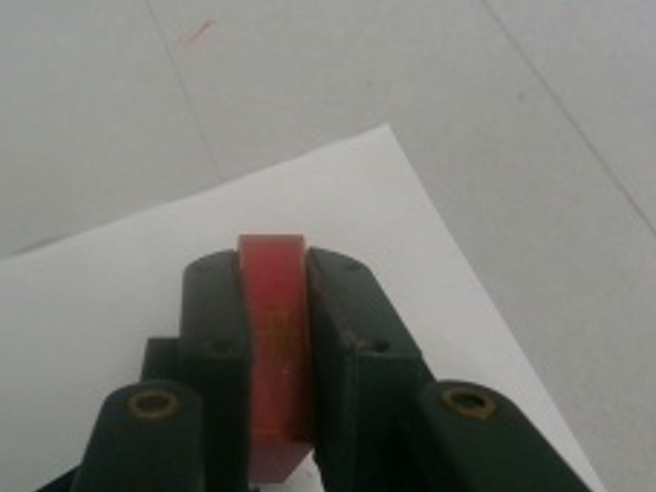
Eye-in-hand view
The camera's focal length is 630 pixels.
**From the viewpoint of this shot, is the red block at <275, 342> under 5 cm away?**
No

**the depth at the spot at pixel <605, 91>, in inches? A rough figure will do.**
~7 in

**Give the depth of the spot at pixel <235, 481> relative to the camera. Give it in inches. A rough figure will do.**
~3 in

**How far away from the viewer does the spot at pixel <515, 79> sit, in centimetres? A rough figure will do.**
~18 cm

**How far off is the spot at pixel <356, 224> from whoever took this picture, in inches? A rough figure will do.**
~6 in

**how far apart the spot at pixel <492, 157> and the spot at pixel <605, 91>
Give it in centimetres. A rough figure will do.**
~4 cm

